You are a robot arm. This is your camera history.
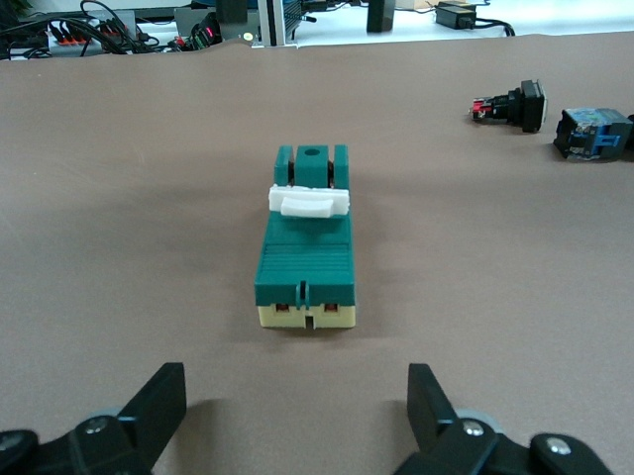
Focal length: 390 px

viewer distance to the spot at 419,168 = 0.300m.
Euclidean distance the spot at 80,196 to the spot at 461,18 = 0.841m.
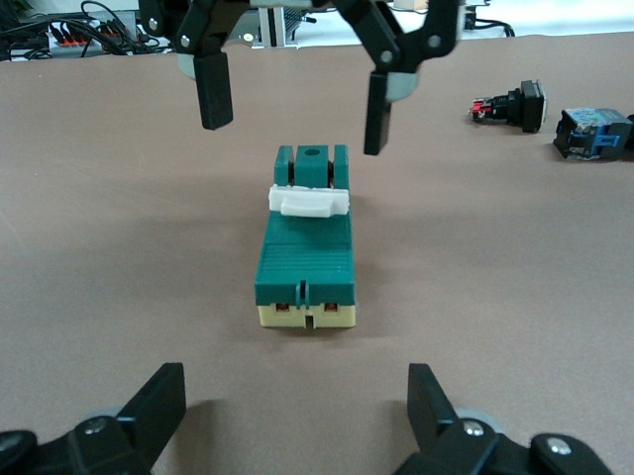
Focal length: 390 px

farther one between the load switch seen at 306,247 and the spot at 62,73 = The spot at 62,73.
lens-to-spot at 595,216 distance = 0.241m.
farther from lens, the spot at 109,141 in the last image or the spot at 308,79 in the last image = The spot at 308,79 in the last image.
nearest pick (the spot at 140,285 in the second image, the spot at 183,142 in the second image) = The spot at 140,285 in the second image.
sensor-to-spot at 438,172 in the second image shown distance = 0.295m.
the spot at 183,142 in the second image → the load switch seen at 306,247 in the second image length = 0.237m.
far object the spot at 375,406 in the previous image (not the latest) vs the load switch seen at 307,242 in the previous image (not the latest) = The load switch seen at 307,242 in the previous image (not the latest).
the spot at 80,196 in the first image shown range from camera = 0.284m.
